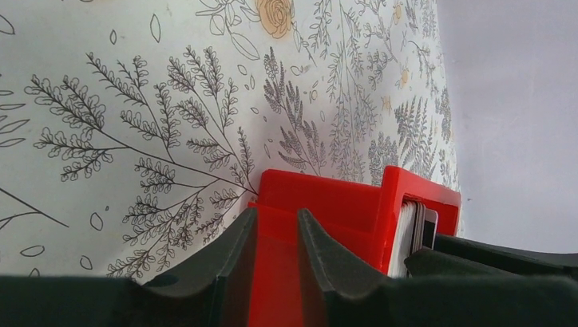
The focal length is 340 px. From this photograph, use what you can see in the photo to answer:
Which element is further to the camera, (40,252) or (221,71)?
(221,71)

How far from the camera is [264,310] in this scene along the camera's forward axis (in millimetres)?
174

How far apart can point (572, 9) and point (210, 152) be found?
1.273 feet

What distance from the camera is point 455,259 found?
0.163m

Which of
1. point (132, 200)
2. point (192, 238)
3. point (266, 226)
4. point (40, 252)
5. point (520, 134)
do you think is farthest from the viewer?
point (520, 134)

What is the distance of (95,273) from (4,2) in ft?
0.300

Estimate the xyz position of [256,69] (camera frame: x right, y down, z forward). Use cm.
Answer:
(-1.7, -4.8, 17.6)

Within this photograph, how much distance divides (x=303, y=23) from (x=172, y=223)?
13.4cm

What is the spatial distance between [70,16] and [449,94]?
44.2 cm

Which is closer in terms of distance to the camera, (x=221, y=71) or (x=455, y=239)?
(x=221, y=71)

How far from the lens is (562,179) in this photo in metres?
0.481

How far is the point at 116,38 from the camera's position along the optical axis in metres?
0.121

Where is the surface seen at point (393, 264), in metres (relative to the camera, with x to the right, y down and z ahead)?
(0.047, 0.046, 0.155)

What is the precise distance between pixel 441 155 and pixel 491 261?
29.8 cm

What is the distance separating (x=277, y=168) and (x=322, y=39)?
8.7cm

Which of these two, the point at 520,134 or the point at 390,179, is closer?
the point at 390,179

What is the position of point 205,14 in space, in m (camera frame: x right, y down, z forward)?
(-0.036, -0.064, 0.149)

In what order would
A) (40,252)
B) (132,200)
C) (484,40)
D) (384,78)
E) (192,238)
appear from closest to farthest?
(40,252) < (132,200) < (192,238) < (384,78) < (484,40)

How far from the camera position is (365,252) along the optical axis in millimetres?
148

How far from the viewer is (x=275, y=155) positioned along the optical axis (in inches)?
7.68

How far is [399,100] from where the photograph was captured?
0.323 m

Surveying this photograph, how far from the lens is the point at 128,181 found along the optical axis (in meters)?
0.130

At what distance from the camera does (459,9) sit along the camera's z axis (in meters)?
0.388
